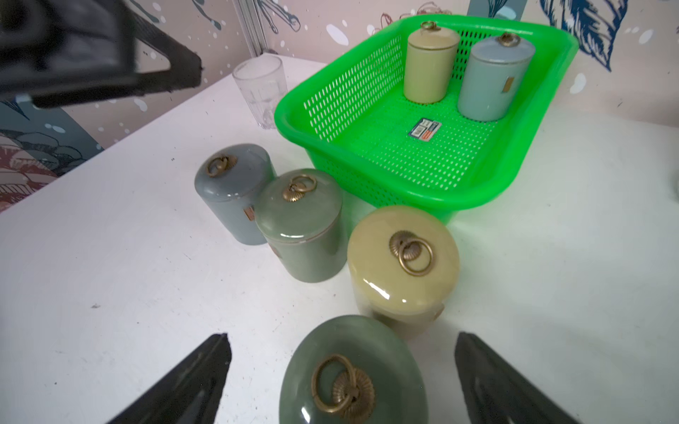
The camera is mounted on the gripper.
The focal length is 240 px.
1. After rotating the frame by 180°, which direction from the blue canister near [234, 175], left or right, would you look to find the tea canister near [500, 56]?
Left
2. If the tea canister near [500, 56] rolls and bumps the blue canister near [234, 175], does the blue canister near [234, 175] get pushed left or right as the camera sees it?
Left
